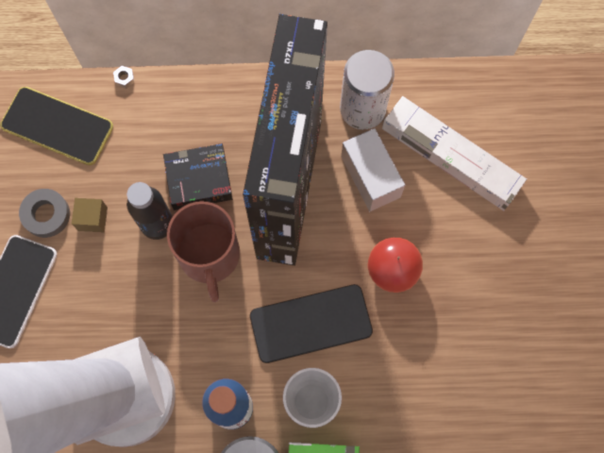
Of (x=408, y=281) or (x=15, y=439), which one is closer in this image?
(x=15, y=439)

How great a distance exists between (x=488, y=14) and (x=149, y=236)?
3.000 feet

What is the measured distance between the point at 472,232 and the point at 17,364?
72.0 centimetres

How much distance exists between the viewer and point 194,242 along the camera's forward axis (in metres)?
1.162

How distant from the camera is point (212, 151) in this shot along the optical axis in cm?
117.0

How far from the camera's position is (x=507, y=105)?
4.008 feet

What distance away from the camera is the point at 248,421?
1102 mm

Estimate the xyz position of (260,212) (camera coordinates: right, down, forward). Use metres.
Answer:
(-0.046, -0.015, 0.933)

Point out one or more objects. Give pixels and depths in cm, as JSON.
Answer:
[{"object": "block", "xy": [89, 215], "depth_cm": 113.7}, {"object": "bottle", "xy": [148, 210], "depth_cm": 106.3}]

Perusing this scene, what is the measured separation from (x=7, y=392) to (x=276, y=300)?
0.659 m

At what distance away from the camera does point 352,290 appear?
3.740 feet

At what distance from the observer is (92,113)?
120.7 centimetres

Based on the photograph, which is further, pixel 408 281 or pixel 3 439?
pixel 408 281

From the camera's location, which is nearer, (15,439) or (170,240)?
(15,439)

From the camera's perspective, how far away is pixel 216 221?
114.8cm

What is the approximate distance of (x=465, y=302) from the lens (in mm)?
1144

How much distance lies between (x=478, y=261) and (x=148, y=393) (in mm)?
480

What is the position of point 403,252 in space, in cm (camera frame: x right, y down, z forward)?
(13.1, 3.3, 109.5)
